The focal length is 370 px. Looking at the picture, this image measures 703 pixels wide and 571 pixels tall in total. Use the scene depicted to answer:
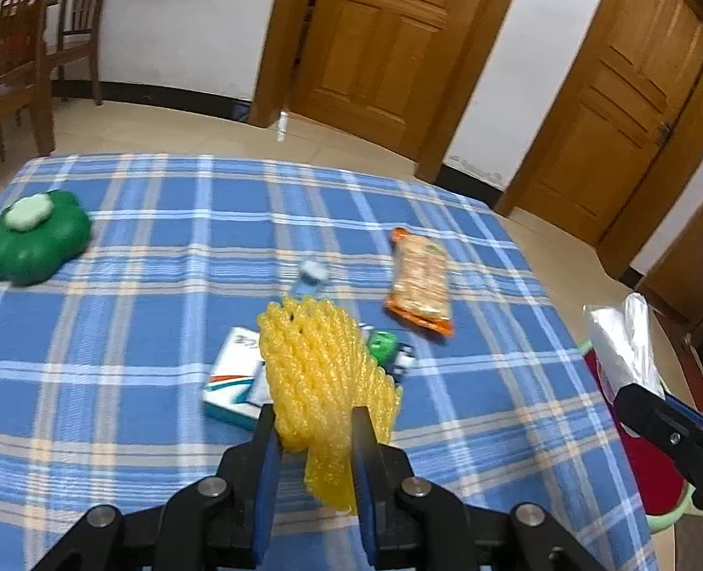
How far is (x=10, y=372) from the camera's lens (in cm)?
14.5

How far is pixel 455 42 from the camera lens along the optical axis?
1502 mm

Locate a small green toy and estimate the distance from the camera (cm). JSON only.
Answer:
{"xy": [383, 346], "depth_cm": 22.4}

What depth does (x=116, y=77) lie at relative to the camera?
63.24 inches

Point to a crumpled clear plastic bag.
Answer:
[625, 338]

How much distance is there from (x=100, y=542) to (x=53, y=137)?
1897mm

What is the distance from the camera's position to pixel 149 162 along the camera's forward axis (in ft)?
1.076

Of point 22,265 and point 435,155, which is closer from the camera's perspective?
point 22,265

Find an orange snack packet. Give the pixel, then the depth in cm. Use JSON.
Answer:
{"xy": [420, 282], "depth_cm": 27.6}

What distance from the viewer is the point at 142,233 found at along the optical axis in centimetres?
25.6

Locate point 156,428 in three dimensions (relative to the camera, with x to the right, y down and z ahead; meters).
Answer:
(-0.100, 0.072, 0.162)

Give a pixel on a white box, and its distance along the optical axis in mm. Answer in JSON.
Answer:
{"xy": [233, 381], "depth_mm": 176}

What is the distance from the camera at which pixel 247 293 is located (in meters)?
0.244

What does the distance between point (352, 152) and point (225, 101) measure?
724 mm

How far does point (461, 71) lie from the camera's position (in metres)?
1.454

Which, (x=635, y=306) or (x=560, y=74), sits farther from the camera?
(x=560, y=74)

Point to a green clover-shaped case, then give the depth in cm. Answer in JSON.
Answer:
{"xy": [36, 238], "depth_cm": 18.9}

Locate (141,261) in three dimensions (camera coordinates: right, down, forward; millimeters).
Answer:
(-149, -20, 236)

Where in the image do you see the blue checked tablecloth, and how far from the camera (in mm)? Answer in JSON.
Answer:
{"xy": [82, 405], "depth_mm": 154}

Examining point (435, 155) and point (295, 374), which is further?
point (435, 155)

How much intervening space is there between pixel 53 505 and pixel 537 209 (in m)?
2.378

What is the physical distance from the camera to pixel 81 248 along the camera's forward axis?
0.724 ft
